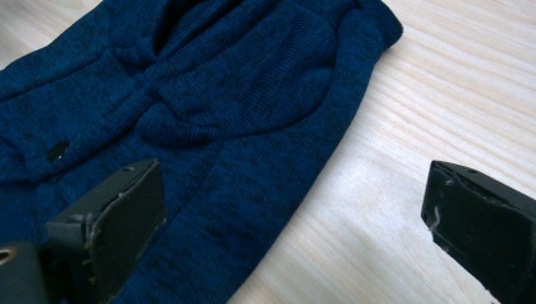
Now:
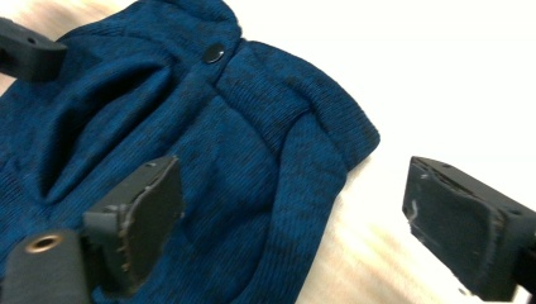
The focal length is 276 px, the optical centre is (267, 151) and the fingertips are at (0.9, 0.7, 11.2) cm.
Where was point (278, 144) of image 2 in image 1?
[335, 23]
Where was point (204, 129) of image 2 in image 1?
[280, 14]
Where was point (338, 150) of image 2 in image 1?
[377, 27]
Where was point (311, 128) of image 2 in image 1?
[359, 14]
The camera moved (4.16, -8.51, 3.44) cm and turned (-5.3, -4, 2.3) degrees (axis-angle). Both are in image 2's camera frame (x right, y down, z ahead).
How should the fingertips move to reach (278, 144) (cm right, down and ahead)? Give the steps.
Same point in image 1: (335, 23)
Lens distortion: small
With the camera's turn undone = (335, 23) rotated by (5.3, 4, -2.3) degrees = (354, -16)
Shift in y = -16 − 144 = -160 px
Pixels from centre = -16 − 151 = -167 px
Depth = (focal length × move down − pixels from centre × move ahead) / shift = (276 × (-8.51) − (-167) × 3.44) / (-160) = (-2348.76 − (-574.48)) / (-160) = -1774.28 / (-160) = 11.1 cm
Right of the camera = (x − centre x) × depth / focal length = (278 − 267) × 11.1 / 276 = 0.4 cm
Down from the camera = (y − centre y) × depth / focal length = (144 − 151) × 11.1 / 276 = -0.3 cm
From the fingertips = (right, down, depth) − fingertips = (0.4, -0.3, 11.1) − (0.9, 0.7, 11.2) = (-0.5, -1.0, -0.1) cm
Is that point where the fingertips would close? yes
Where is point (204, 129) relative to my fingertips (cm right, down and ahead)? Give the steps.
Same point in image 1: (280, 14)
Lens distortion: small
With the camera's turn undone = (280, 14) rotated by (5.3, 4, -2.3) degrees = (294, -21)
Shift in y = -21 − 129 = -150 px
Pixels from centre = -21 − 151 = -172 px
Depth = (focal length × move down − pixels from centre × move ahead) / shift = (276 × (-8.51) − (-172) × 3.44) / (-150) = (-2348.76 − (-591.68)) / (-150) = -1757.08 / (-150) = 11.7 cm
Right of the camera = (x − centre x) × depth / focal length = (204 − 267) × 11.7 / 276 = -2.7 cm
Down from the camera = (y − centre y) × depth / focal length = (129 − 151) × 11.7 / 276 = -0.9 cm
From the fingertips = (right, down, depth) − fingertips = (-2.7, -0.9, 11.7) − (0.9, 0.7, 11.2) = (-3.6, -1.6, 0.5) cm
Is that point where the fingertips would close? maybe
